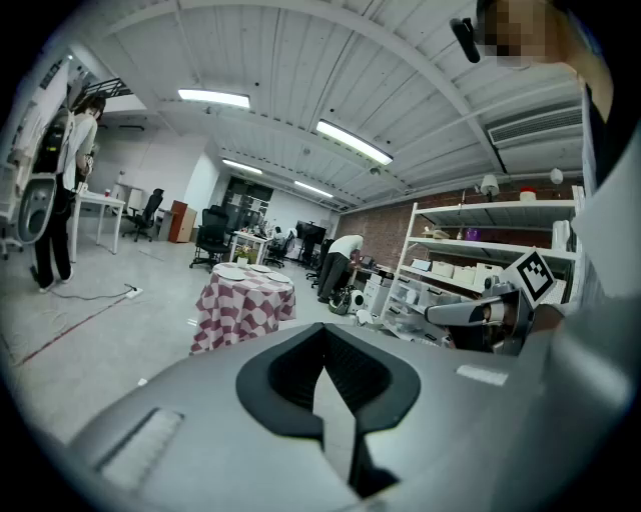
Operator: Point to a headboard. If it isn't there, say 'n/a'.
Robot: n/a
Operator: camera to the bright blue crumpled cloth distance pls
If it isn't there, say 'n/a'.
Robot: n/a
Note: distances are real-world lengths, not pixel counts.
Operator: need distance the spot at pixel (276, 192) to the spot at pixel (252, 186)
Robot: It comes to 3.1 feet.
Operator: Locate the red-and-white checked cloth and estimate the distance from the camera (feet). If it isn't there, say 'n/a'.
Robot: (240, 305), 2.1 feet
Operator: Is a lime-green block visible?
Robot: Nope.
